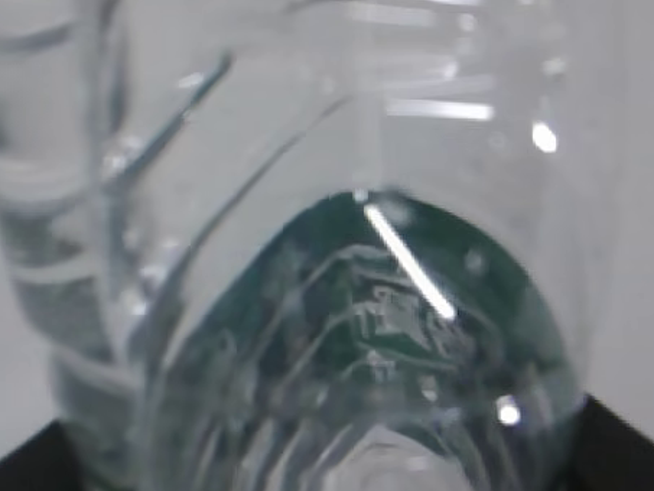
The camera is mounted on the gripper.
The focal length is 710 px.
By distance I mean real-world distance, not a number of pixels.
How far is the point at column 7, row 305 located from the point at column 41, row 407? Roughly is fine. Roughly 2 in in a straight line.
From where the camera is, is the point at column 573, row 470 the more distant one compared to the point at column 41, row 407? no
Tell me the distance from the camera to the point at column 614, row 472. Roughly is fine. 3 in from the camera.
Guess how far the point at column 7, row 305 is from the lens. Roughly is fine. 12 in or so.
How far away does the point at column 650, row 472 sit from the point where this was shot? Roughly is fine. It's roughly 3 in from the lens.
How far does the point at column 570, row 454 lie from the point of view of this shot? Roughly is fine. Looks like 3 in.
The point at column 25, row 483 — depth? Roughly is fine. 3 in or so.
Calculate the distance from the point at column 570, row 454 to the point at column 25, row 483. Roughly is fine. Looks like 2 in.
